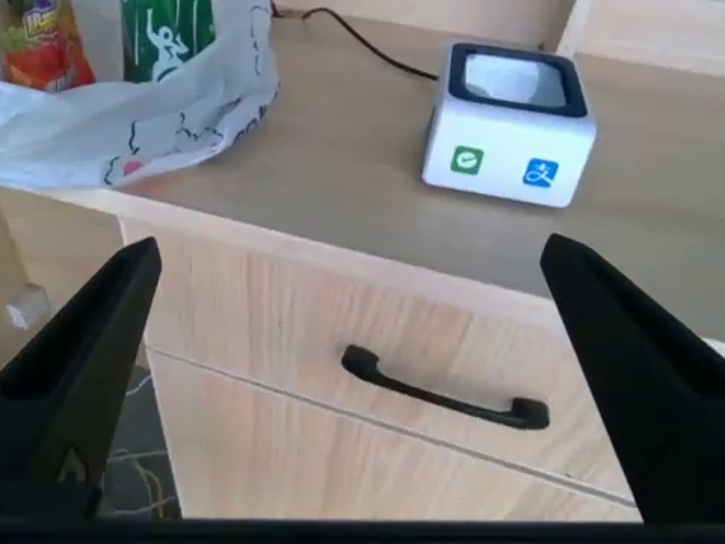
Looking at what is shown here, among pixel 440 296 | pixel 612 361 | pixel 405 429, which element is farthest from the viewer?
pixel 405 429

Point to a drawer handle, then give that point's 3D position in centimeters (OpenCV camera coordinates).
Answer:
(443, 396), at (4.9, 7.7, 31.0)

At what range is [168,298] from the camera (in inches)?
13.21

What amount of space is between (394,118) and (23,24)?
0.900ft

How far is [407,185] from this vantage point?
0.35 m

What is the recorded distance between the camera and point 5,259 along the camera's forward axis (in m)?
1.08

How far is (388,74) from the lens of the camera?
495 mm

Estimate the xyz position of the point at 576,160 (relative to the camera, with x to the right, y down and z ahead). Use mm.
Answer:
(129, -68, 314)

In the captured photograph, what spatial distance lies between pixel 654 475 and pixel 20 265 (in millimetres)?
1360

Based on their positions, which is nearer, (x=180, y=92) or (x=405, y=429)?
(x=180, y=92)

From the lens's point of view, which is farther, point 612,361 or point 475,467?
point 475,467

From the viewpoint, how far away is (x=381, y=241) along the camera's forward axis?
29.1 centimetres

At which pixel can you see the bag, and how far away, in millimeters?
[64,105], 212 millimeters

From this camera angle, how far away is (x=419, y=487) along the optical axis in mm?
406

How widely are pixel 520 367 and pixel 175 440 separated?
33.3 cm

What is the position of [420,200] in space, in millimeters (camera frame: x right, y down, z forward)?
(37, -47, 332)

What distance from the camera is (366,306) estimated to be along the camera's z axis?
300 millimetres

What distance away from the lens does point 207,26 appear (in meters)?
0.30

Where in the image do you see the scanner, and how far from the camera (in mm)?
(511, 129), 310 mm

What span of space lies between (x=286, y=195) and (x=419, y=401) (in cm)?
16.4
